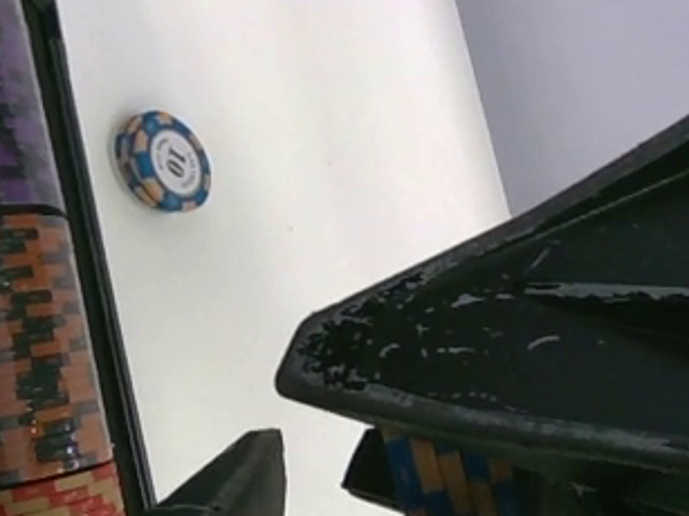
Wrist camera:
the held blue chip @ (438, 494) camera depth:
12.3 cm
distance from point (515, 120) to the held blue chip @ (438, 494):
63.7 cm
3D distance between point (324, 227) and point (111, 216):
14.4 cm
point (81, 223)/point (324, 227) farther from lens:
Point (324, 227)
